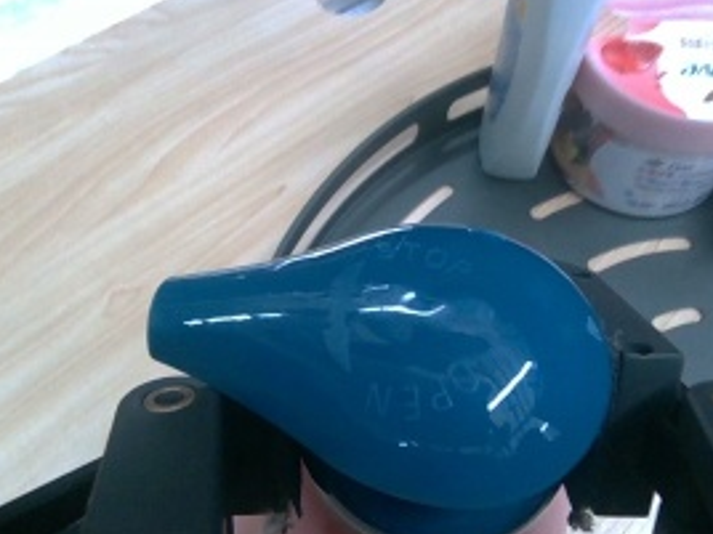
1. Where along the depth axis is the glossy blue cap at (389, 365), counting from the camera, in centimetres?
Approximately 7.0 centimetres.
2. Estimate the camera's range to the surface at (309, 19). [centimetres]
Approximately 39.2 centimetres.
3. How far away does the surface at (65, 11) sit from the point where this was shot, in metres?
Approximately 1.408 metres.
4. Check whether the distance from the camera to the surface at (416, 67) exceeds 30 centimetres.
Yep.
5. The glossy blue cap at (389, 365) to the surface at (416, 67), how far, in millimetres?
Approximately 326 millimetres.
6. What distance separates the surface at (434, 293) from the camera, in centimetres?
Approximately 7.3 centimetres.
